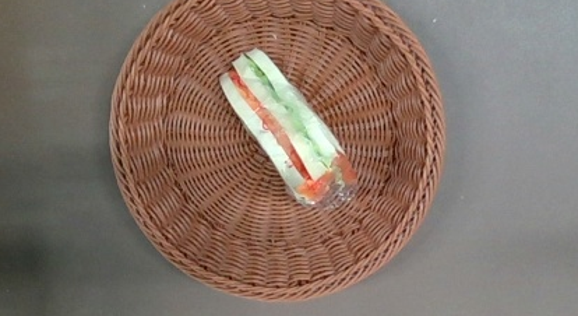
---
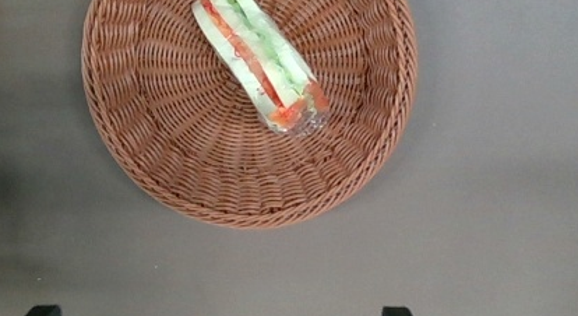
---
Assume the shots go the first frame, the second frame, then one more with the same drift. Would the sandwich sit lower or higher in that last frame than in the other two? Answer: higher
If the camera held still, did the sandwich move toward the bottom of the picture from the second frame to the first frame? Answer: yes
